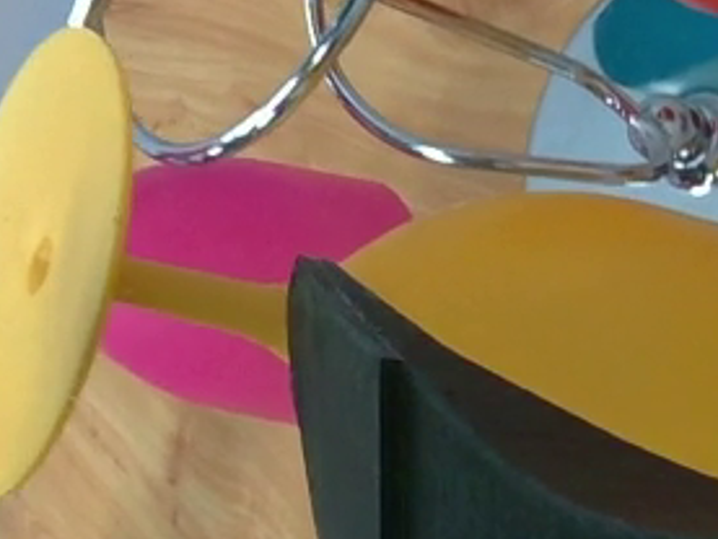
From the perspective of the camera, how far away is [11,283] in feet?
0.585

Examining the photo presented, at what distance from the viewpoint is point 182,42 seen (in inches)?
26.78

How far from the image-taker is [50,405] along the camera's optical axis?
0.489 ft

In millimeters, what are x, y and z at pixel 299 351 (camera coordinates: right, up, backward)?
(-8, -10, -145)

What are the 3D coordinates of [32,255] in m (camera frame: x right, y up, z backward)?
(-0.052, 0.002, -0.173)

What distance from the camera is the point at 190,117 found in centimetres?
65.2

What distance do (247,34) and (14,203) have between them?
454 millimetres

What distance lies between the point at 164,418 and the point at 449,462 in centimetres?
54.0

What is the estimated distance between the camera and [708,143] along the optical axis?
13.37 inches

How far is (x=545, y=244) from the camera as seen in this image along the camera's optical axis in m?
0.213

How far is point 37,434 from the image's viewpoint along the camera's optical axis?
15.0 cm

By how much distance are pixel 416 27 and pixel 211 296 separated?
0.339 metres

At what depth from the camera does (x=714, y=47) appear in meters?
0.353

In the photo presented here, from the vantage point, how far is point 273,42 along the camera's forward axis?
1.945 ft

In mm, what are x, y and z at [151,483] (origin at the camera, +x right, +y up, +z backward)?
(-113, -115, -607)
